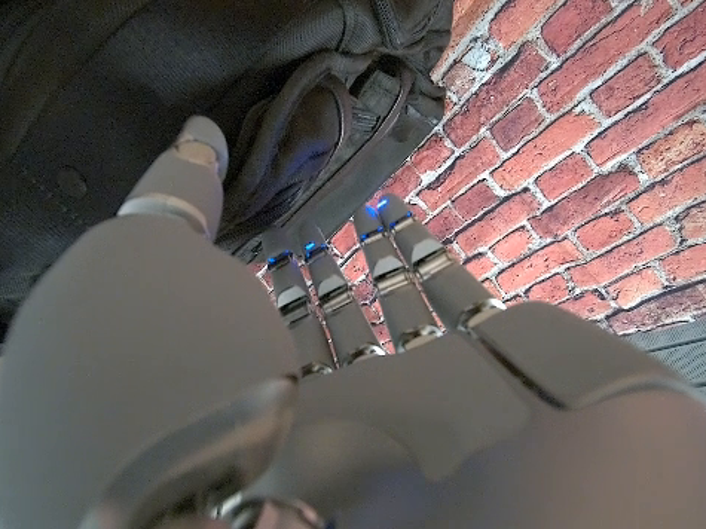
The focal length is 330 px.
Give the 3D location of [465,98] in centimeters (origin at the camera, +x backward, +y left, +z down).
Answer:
(-68.7, -22.0, -30.1)

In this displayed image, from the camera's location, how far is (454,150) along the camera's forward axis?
74.3 cm

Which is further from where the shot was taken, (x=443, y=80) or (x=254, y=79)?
(x=443, y=80)

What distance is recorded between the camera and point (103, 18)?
109mm

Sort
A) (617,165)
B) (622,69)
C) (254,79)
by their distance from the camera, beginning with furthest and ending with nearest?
(617,165) > (622,69) > (254,79)

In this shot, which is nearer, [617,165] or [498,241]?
[617,165]

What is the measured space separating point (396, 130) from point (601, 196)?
527 millimetres

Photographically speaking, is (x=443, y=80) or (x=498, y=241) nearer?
(x=443, y=80)

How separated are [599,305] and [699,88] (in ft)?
1.328

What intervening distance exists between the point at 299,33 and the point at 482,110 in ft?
2.058

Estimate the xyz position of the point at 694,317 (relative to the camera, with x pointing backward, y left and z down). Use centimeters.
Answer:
(-74.4, -69.3, 10.1)

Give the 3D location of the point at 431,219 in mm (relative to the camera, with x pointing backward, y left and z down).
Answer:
(-838, -190, -101)

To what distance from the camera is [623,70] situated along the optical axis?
0.602m

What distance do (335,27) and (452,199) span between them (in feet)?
2.185

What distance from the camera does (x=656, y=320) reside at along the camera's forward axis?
2.541 ft

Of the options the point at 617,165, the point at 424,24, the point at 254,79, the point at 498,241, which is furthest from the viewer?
the point at 498,241

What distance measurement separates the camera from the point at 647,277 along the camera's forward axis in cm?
74.2

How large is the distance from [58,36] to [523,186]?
781 millimetres

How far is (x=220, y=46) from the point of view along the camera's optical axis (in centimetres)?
13.3

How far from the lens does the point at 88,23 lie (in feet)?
0.351

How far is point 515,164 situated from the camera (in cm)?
72.1

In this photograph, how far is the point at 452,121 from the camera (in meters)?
0.715

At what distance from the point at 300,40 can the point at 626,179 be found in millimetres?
742
